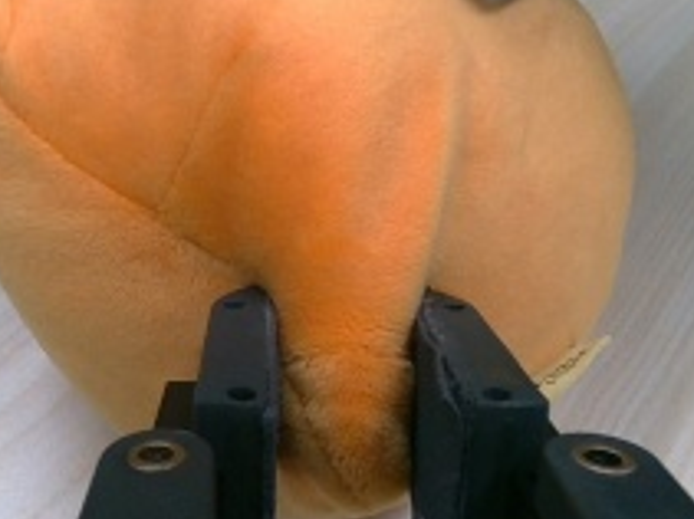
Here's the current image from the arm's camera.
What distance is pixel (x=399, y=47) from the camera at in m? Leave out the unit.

0.114

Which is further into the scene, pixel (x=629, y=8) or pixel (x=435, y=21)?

pixel (x=629, y=8)

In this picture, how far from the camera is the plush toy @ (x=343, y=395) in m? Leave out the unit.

0.093

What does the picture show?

A black two-jawed gripper is closed around part of a soft orange and tan plush item with a small tag, above a pale wood-grain surface.

